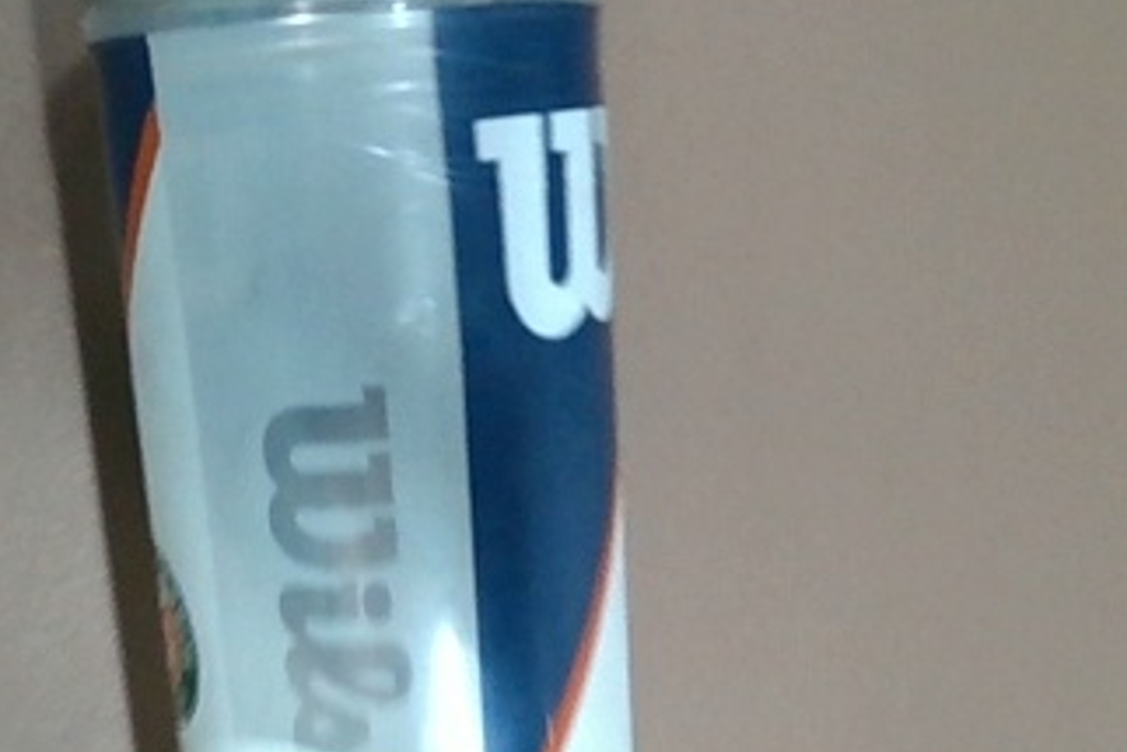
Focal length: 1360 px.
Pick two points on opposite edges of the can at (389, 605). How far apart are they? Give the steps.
Real span: about 6.4 cm
Endpoints: (165, 625), (625, 586)
Span in pixels = sqrt((625 - 165)^2 + (625 - 586)^2) = 462 px
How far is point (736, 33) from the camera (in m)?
0.241
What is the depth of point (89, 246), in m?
0.217
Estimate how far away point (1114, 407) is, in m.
0.289
